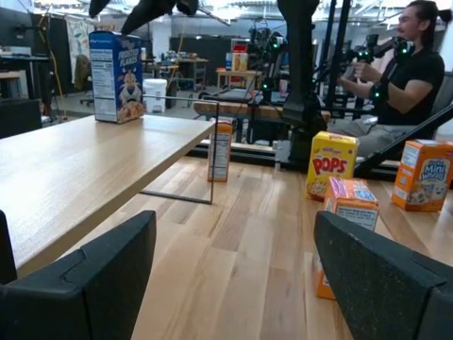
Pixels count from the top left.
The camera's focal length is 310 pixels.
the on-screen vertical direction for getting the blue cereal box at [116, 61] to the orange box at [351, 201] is down
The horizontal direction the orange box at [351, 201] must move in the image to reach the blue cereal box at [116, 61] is left.
